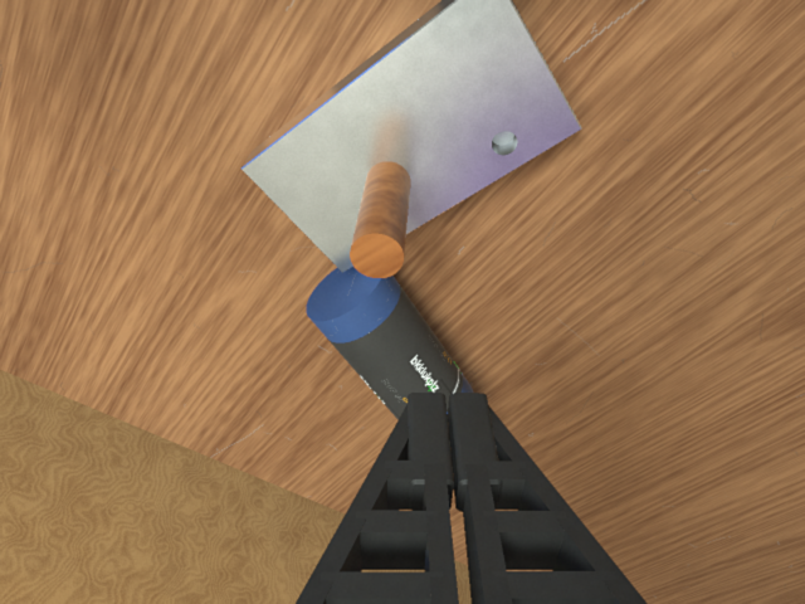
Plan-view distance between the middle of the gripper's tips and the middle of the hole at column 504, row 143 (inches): 1.0 inches
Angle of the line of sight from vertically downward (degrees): 40 deg
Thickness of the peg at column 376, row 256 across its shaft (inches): 0.7 inches
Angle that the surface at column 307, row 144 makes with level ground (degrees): 0 deg
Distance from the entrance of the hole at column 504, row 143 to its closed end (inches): 0.4 inches
